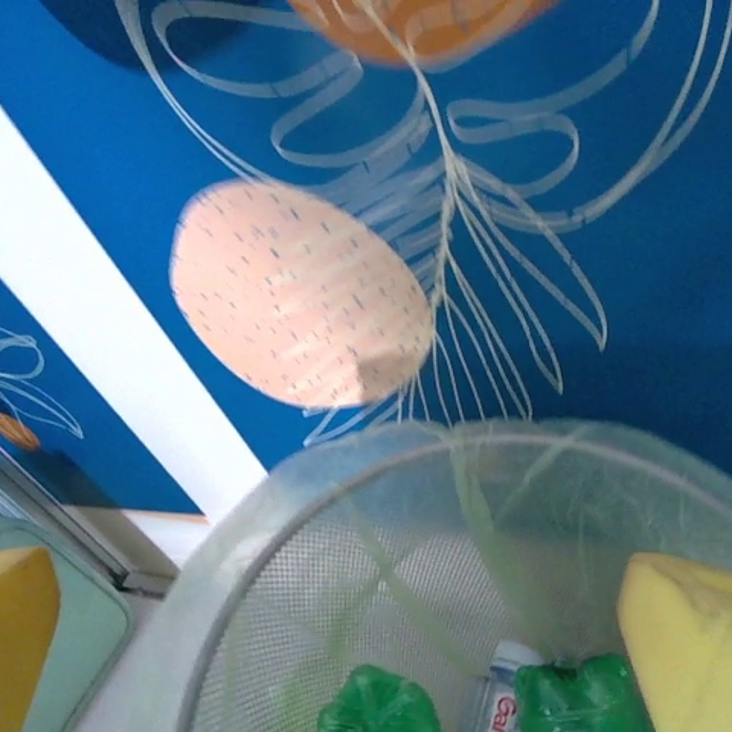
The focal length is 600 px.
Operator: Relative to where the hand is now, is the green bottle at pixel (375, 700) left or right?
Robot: Right.
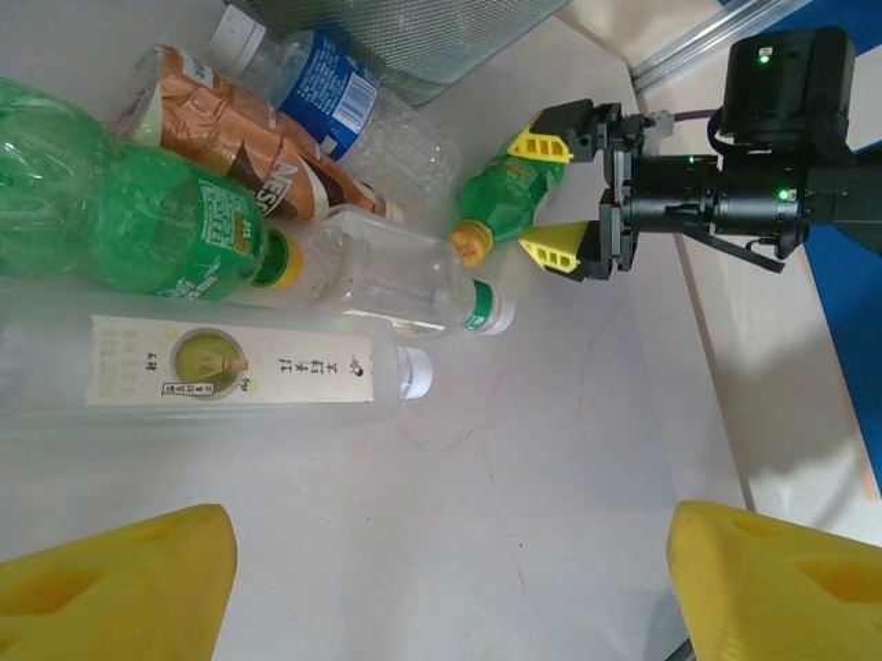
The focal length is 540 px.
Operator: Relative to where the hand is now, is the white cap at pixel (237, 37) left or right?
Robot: Left.
